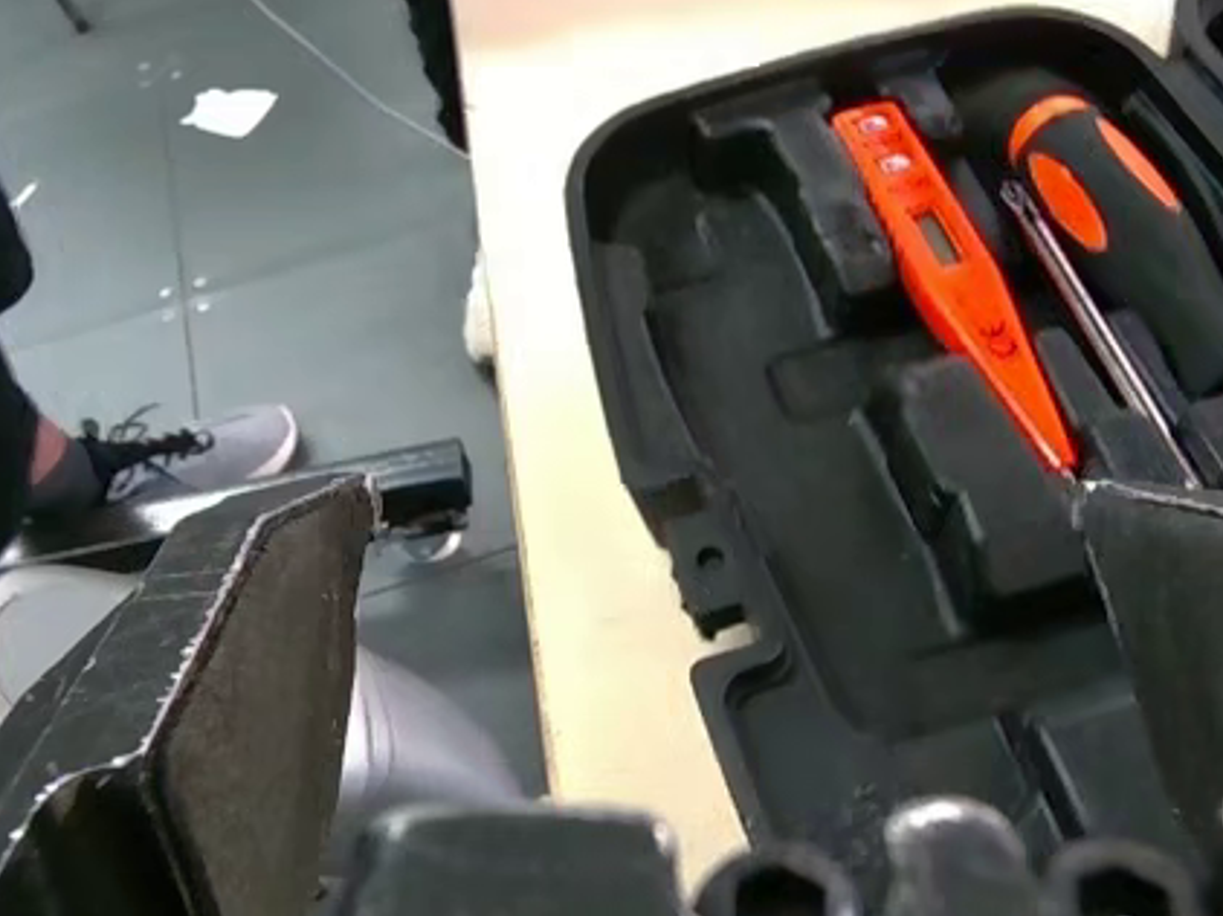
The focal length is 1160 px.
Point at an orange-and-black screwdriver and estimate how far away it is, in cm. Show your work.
Pixel: (952, 279)
Edge pixels: (919, 312), (997, 268)
Span in the image = √((997 − 919)² + (312 − 268)²) = 90 px
Physical span ≈ 1.8 cm
Depth = focal length × physical span / span in the image = 1160 × 1.8 / 90 = 23.2 cm
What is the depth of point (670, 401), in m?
0.221
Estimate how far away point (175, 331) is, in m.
1.266
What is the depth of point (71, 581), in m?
0.414
